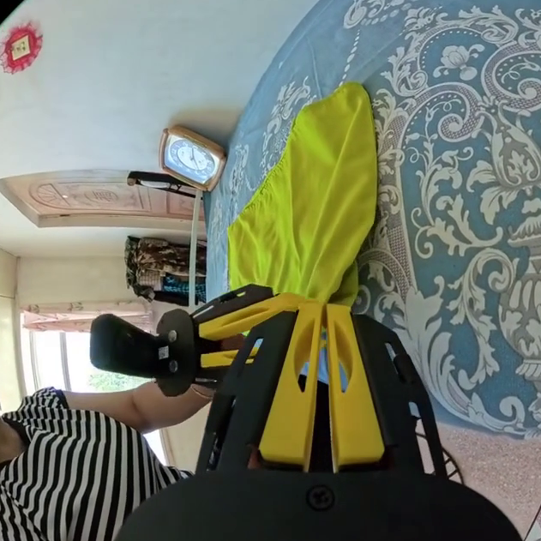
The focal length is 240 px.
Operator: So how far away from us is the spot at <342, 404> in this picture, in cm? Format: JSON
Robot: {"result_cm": 6.4}
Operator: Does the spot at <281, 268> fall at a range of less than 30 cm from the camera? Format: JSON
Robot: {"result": false}
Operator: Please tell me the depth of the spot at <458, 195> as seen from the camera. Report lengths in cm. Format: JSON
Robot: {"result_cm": 13.8}
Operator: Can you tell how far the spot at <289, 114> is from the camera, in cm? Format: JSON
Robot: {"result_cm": 47.4}
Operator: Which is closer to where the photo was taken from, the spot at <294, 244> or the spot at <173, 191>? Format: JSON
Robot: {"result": "spot at <294, 244>"}
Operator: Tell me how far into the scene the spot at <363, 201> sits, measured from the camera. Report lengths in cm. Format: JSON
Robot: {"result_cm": 22.2}
